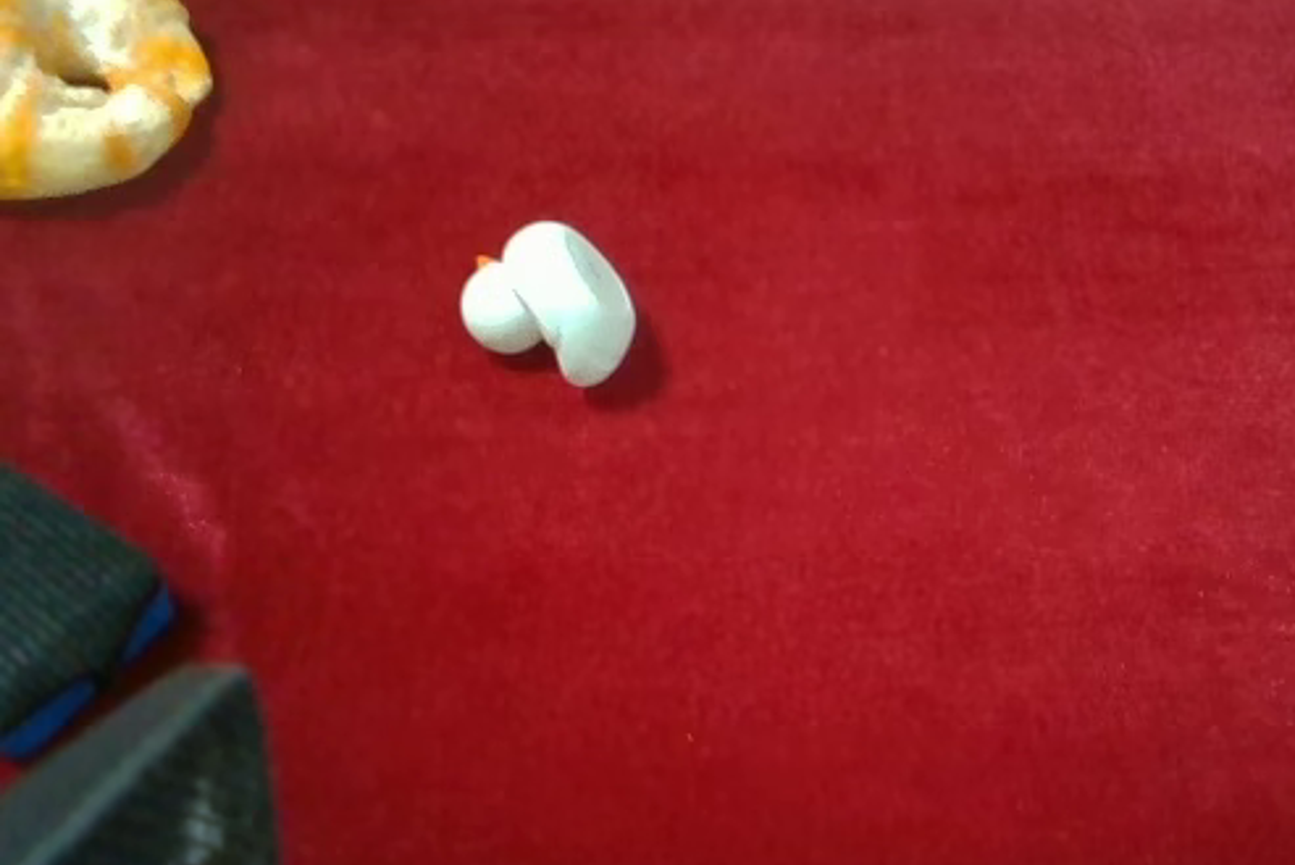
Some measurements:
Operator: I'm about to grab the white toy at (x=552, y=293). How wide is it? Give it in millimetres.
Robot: 53 millimetres
